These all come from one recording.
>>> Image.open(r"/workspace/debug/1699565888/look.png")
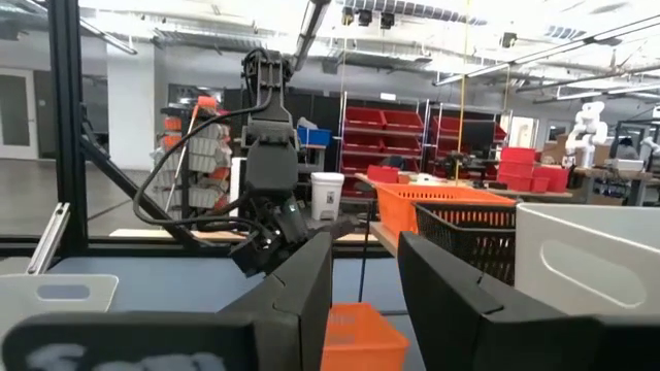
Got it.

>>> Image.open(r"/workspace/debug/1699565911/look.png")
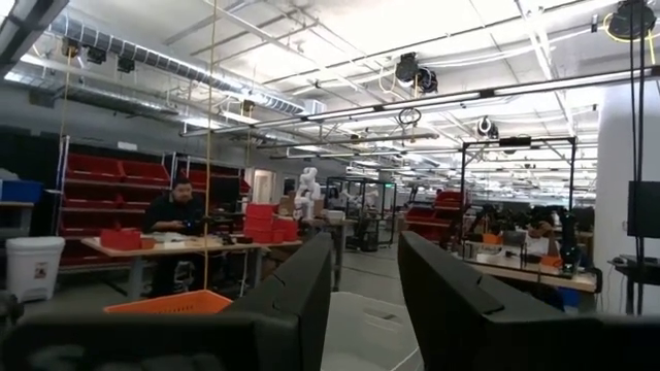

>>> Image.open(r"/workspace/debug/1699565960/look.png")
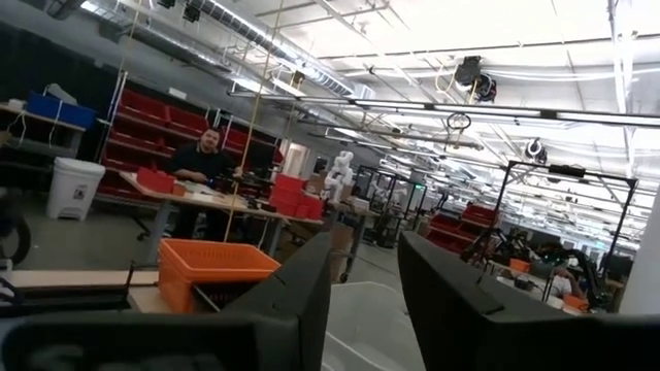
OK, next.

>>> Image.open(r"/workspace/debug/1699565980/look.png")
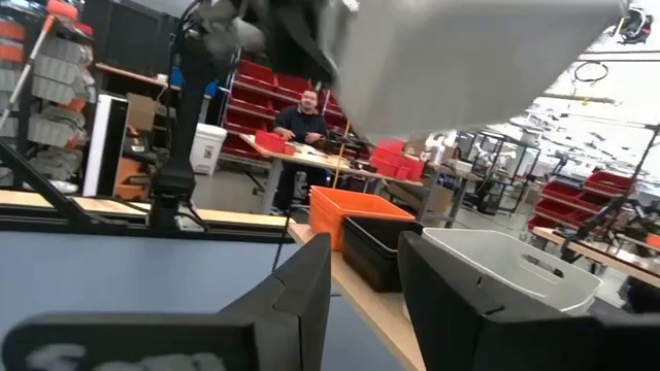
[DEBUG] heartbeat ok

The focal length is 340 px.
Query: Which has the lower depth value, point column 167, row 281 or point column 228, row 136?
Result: point column 167, row 281
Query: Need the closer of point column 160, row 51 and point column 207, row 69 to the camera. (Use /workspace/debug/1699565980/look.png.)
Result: point column 207, row 69
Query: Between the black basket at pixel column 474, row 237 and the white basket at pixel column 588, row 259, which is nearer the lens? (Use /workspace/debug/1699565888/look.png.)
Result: white basket
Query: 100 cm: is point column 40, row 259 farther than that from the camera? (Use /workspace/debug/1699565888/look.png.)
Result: Nope
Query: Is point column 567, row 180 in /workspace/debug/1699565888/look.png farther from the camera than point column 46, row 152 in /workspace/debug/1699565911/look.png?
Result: Nope
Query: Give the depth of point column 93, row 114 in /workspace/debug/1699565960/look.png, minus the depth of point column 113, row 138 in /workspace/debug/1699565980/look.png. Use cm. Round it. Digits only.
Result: 123
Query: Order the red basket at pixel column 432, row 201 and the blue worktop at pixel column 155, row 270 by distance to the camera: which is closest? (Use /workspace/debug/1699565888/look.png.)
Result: red basket
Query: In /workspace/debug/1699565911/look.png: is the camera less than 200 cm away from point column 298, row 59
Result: Nope
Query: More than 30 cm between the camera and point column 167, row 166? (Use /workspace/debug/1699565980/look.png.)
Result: Yep
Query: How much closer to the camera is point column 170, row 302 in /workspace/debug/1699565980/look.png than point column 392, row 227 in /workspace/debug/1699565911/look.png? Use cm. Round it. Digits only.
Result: 449
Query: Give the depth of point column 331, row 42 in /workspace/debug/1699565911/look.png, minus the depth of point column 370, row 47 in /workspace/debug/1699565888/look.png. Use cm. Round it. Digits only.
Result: -106
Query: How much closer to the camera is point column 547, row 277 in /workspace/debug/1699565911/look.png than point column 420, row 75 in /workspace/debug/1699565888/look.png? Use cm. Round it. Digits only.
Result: 282
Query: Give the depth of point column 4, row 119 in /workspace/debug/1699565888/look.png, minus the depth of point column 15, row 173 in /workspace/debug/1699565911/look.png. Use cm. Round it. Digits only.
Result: 84
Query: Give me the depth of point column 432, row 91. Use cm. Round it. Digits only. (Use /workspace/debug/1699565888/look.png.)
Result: 482
